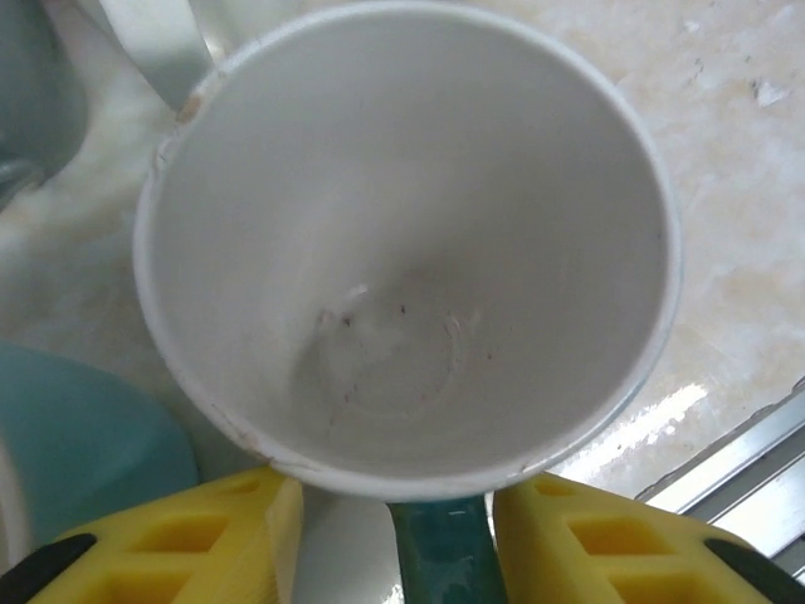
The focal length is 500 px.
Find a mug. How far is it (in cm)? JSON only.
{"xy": [409, 258], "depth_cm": 14.9}
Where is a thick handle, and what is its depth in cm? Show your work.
Pixel: (157, 32)
Endpoints: (131, 58), (196, 26)
Span in the image = √((196 - 131)² + (58 - 26)²) = 72 px
True span ≈ 1.4 cm
Distance from the camera = focal length · true span / span in the image = 500 · 1.4 / 72 = 9.7 cm
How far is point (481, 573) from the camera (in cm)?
7.7
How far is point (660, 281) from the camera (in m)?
0.075
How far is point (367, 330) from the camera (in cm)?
15.6
